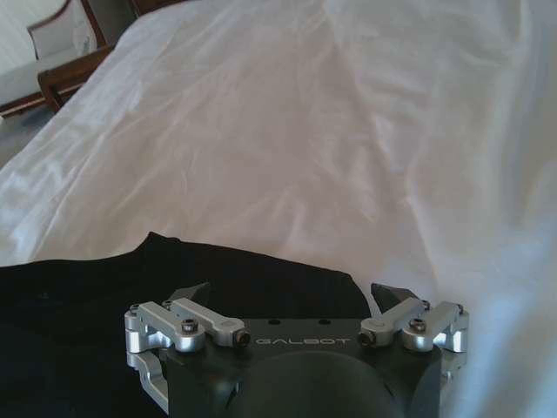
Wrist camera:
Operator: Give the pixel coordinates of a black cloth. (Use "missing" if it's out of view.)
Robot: (105, 288)
